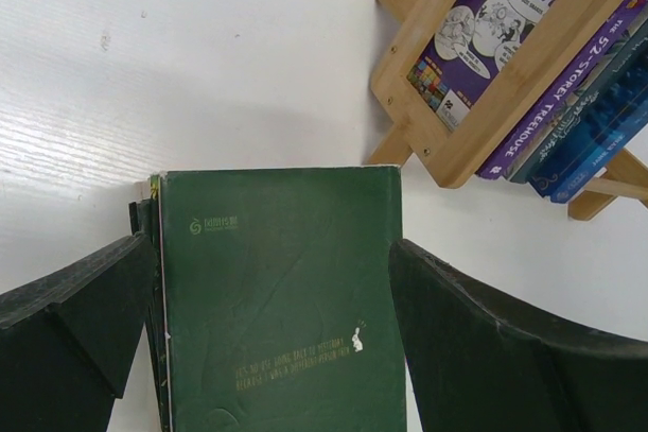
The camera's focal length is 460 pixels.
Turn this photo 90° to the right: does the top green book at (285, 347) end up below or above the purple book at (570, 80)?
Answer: above
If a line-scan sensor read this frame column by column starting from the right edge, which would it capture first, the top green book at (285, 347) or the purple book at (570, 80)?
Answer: the purple book
